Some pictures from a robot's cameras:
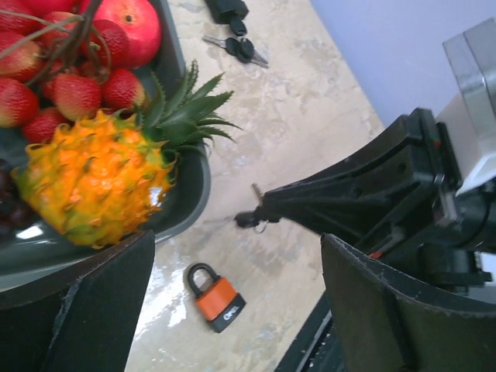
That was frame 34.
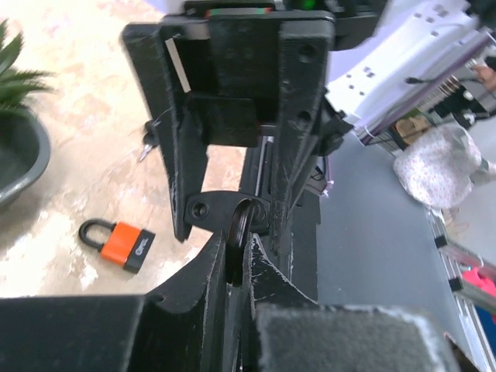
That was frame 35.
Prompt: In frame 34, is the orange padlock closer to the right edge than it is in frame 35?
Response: yes

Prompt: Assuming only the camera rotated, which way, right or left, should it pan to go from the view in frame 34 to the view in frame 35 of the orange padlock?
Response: right

